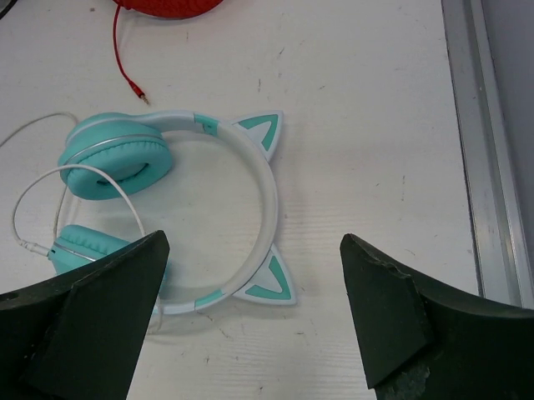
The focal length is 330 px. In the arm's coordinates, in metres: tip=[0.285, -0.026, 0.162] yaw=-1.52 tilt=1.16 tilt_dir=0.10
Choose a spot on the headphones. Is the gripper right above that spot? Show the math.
Headphones: pixel (113, 157)
Going straight down, the gripper lands at: (276, 264)
Offset right in the image ≈ -0.126 m
Offset up in the image ≈ 0.080 m
Image right, in the arm's axes = (cos(yaw), sin(yaw)) = (cos(-1.52), sin(-1.52)) = (0.051, -0.999)
Image up, in the arm's axes = (-sin(yaw), cos(yaw)) = (0.999, 0.051)
Move = offset right × image right + offset up × image up = -0.126 × (0.051, -0.999) + 0.080 × (0.999, 0.051) = (0.073, 0.130) m
Target = tip + move = (0.285, -0.026) + (0.073, 0.130) = (0.358, 0.104) m
Distance to move = √(0.073² + 0.130²) = 0.149 m
Lined up (within 0.02 m)? 0.149 ≥ 0.02, so no
